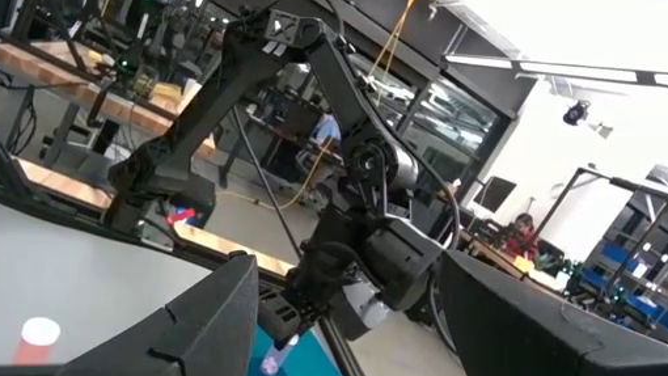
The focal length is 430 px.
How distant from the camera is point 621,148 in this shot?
441.6 centimetres

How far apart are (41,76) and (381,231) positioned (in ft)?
4.720

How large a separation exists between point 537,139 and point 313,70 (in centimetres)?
485.4

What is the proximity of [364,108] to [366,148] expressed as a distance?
2.10 inches

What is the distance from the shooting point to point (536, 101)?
15.921ft

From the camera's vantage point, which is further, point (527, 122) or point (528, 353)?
point (527, 122)

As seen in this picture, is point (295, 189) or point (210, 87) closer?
point (210, 87)

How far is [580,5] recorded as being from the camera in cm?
340.0

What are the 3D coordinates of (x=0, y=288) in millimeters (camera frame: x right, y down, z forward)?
(-351, 106, 427)

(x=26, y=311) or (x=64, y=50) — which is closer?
(x=26, y=311)

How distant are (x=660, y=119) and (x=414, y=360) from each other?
11.731 feet

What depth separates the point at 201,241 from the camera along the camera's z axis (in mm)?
750

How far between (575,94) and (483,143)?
3.438 feet

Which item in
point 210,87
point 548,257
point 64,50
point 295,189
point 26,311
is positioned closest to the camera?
point 26,311

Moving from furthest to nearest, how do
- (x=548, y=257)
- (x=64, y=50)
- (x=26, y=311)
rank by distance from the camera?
(x=548, y=257)
(x=64, y=50)
(x=26, y=311)

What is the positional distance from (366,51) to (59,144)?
3041 mm

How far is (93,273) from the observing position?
0.532m

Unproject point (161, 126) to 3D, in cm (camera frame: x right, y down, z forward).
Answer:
(-60.5, -21.5, 147.2)

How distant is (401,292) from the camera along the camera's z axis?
1.323 feet

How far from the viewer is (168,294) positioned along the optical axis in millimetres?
575

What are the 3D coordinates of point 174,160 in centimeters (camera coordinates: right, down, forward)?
(-23.3, -4.0, 61.4)

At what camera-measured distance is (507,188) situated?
3.884 m

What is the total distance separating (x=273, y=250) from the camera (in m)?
3.151
